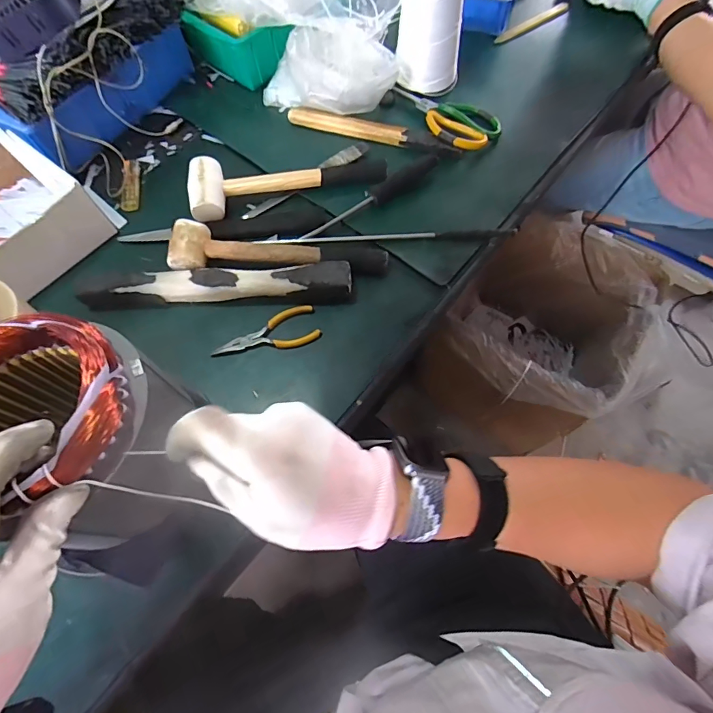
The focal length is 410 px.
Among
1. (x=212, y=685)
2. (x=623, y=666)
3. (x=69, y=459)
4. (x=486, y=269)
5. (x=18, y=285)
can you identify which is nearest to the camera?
(x=69, y=459)

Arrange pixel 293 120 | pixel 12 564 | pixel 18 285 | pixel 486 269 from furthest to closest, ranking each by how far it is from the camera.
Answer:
pixel 486 269, pixel 293 120, pixel 18 285, pixel 12 564

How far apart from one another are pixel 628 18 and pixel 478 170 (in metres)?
0.398

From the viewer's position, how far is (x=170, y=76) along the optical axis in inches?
26.14

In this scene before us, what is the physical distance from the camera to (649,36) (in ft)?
2.105

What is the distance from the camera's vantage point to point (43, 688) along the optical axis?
342 mm

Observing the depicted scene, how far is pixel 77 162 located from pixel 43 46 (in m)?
0.141

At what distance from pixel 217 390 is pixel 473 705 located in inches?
13.66

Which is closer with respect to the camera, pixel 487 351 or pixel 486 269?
pixel 487 351

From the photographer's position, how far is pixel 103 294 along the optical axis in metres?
0.475

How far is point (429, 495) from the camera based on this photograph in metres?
0.260

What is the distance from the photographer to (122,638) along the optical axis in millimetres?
353

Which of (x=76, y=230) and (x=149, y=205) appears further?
(x=149, y=205)

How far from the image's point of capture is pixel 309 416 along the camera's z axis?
259 mm

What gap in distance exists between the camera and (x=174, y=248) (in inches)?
19.21

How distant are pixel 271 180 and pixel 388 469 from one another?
0.445m

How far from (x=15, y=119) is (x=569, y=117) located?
914 millimetres

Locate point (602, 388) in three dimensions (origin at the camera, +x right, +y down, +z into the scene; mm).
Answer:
(461, 61, 774)

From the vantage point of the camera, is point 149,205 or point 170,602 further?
point 149,205

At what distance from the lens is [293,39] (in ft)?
1.979

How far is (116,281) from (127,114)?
0.329m

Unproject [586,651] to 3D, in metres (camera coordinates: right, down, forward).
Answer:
(0.214, 0.274, 0.384)

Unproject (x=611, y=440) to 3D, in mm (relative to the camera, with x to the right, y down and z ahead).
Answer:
(730, 242, 1187)
